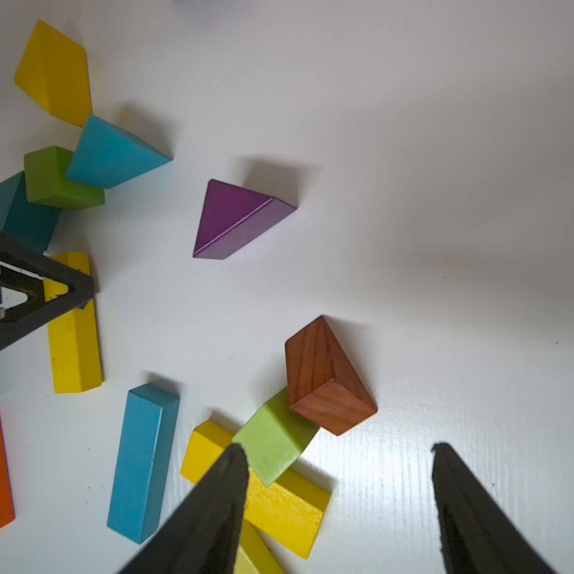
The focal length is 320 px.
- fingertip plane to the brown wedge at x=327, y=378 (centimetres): 5.8
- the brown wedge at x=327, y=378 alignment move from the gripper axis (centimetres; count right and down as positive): (-0.3, 2.1)
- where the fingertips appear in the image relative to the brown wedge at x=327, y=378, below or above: below
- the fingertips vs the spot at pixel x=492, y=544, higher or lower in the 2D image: higher
